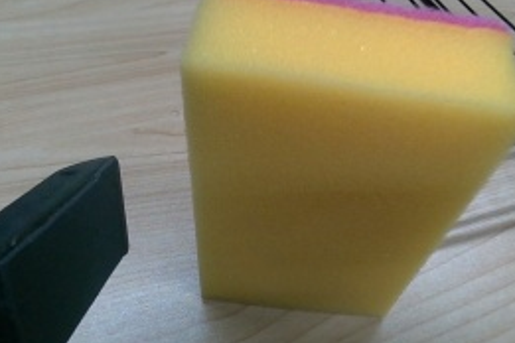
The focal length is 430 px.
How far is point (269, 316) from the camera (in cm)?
16.0
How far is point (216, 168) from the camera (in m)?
0.10
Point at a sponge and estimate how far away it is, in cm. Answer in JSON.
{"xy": [362, 111], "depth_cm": 8.5}
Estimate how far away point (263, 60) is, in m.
0.08
